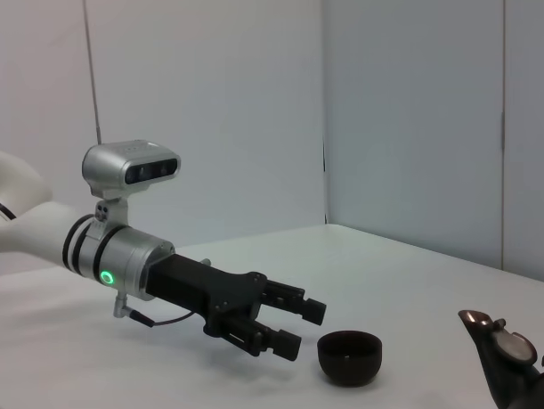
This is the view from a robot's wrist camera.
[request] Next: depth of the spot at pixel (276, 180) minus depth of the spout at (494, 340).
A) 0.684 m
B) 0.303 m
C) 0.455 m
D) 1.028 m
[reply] A
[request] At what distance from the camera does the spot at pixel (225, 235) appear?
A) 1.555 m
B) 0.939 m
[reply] B
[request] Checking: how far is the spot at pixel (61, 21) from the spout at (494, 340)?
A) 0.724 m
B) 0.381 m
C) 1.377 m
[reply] A
